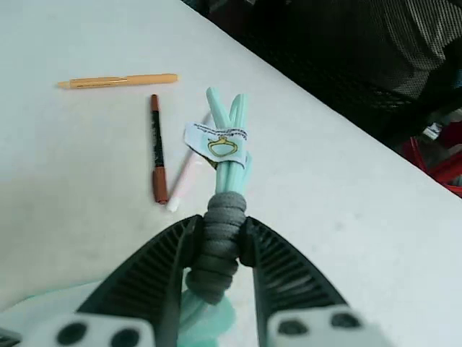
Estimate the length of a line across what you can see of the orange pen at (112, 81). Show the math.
Actual size ≈ 13.8 cm
Edge pixels: (58, 84), (178, 78)
Size in the image = sqrt((178 - 58)^2 + (84 - 78)^2) = 120 px
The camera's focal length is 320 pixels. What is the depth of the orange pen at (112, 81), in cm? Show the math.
Distance = focal length * actual size / size in the image = 320 * 13.8 / 120 = 36.8 cm
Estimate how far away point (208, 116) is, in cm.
40.7
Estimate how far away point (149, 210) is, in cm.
34.0
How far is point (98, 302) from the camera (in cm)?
8.2
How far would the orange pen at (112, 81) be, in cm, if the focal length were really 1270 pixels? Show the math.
Distance = focal length * actual size / size in the image = 1270 * 13.8 / 120 = 146.1 cm
